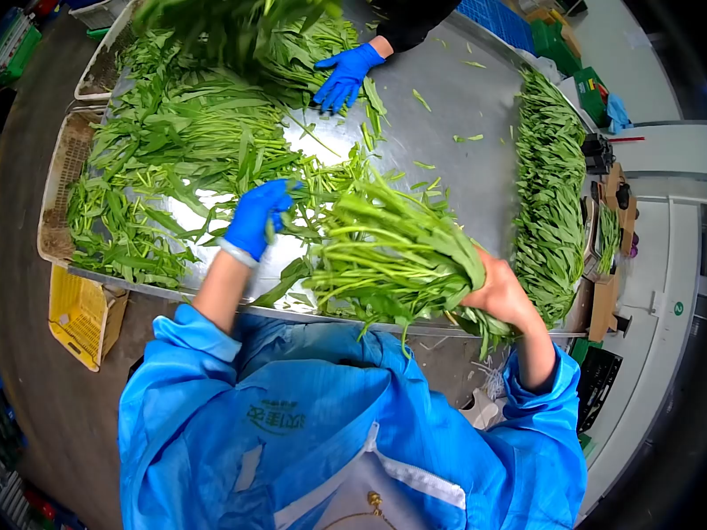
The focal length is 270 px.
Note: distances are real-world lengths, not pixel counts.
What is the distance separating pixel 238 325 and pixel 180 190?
340mm

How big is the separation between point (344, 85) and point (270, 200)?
1.153 ft

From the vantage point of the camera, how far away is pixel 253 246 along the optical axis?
34.8 centimetres

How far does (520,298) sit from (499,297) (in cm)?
3.4

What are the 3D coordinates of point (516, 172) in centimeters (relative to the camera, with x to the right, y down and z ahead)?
(55.7, -31.0, 76.3)

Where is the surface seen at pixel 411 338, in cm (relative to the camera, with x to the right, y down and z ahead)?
(36.4, 45.6, 163.0)

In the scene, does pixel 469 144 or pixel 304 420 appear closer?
pixel 304 420

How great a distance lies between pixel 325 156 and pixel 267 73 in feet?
0.76

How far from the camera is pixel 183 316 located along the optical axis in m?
0.31

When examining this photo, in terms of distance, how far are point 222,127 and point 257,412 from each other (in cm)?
48.6

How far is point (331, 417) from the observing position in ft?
0.74

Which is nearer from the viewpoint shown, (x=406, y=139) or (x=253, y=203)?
(x=253, y=203)

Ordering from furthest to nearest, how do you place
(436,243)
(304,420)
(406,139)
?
1. (406,139)
2. (436,243)
3. (304,420)

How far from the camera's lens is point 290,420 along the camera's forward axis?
21.5 centimetres

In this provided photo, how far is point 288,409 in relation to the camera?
226 millimetres

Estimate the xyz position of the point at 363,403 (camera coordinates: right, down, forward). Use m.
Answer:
(0.012, 0.137, 0.244)

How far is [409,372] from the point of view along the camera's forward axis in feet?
1.37

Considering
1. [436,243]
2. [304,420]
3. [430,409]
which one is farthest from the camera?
[436,243]

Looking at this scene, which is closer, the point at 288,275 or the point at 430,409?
the point at 430,409

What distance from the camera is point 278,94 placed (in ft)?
1.62

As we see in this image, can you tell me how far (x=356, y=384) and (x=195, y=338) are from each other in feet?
0.68

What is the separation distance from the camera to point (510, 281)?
1.027 ft

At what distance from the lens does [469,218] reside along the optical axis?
70.9 cm
